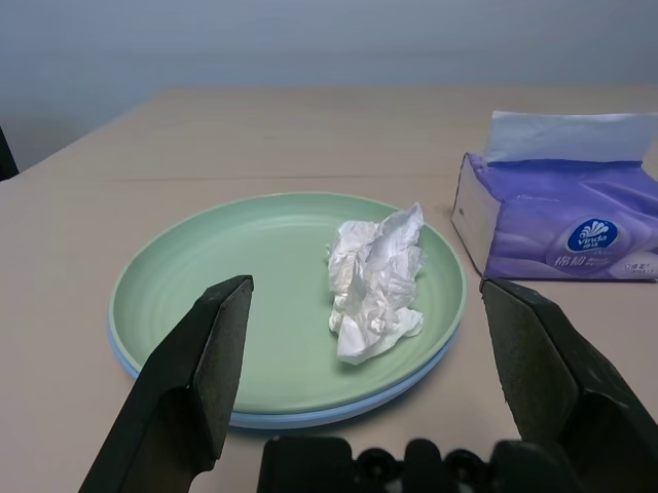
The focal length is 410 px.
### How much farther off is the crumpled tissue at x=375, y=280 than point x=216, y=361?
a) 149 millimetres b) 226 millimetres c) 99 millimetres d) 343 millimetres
c

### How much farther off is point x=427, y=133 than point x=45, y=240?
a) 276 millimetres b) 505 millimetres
a

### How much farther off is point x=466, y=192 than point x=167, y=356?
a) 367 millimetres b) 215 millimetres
b

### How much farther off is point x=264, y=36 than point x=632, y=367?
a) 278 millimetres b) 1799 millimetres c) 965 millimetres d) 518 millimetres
c

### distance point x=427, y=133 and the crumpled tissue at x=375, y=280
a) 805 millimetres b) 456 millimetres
b

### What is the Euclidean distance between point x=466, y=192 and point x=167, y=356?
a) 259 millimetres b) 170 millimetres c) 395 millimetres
a

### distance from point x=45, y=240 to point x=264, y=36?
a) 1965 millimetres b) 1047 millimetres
b

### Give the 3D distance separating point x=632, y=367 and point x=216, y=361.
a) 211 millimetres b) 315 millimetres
a

